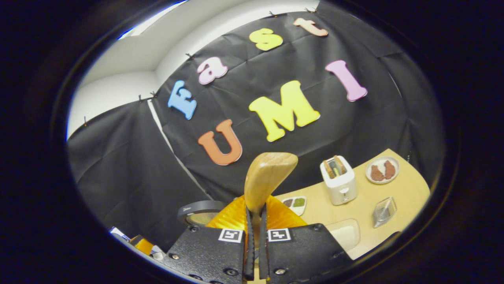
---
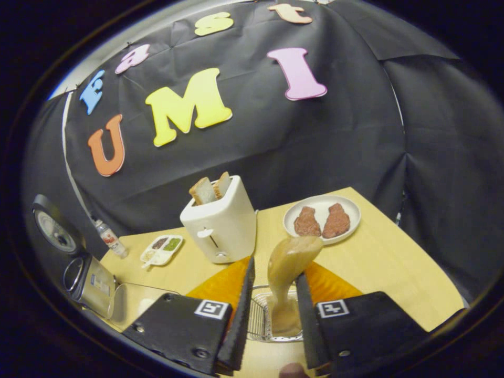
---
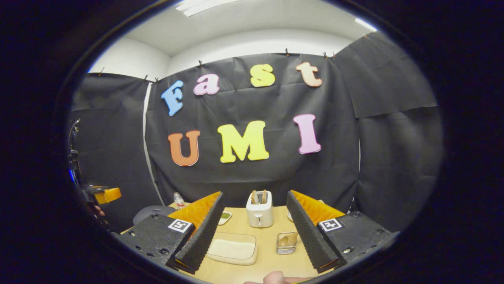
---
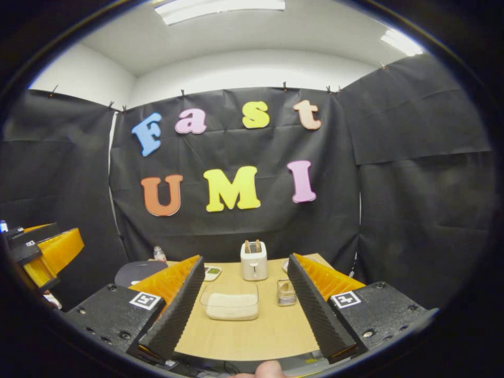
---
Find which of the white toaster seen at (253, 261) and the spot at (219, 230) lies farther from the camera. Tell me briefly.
The spot at (219, 230) is the more distant one.
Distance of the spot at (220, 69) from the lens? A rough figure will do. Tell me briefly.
It's roughly 1392 mm from the lens.
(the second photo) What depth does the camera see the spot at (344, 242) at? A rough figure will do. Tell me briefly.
Roughly 313 mm.
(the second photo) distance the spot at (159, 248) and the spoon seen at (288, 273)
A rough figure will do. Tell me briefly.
Roughly 555 mm in a straight line.
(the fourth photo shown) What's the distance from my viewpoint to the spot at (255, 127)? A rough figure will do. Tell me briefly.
That's 1143 mm.
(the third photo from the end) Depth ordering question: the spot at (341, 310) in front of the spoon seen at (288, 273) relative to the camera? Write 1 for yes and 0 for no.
1
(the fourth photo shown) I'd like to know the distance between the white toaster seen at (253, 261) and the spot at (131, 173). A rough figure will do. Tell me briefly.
It's about 1054 mm.
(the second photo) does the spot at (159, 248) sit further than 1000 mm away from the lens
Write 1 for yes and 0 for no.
0
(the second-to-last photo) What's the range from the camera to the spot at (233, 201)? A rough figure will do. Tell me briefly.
Depth: 884 mm.
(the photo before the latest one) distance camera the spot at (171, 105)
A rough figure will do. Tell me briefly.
Depth: 907 mm.
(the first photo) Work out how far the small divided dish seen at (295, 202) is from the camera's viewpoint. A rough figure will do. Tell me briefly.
About 605 mm.
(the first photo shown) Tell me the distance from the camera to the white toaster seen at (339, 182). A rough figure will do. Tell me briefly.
Looks like 384 mm.
